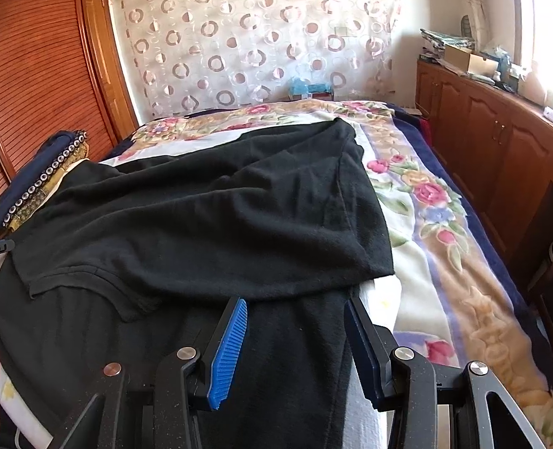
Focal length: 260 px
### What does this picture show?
A gripper with blue-lined fingers reaches toward black cloth spread over a bed with a floral cover, with wooden furniture and a patterned curtain around it.

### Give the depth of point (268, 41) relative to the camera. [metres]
1.69

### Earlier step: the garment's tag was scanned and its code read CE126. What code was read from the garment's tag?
CE126

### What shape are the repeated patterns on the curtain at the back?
Round rings

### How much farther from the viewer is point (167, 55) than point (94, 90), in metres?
0.76

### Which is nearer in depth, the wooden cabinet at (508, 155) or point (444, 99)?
wooden cabinet at (508, 155)

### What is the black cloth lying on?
A bed with a floral cover

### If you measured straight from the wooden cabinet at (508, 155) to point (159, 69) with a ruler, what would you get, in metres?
2.56

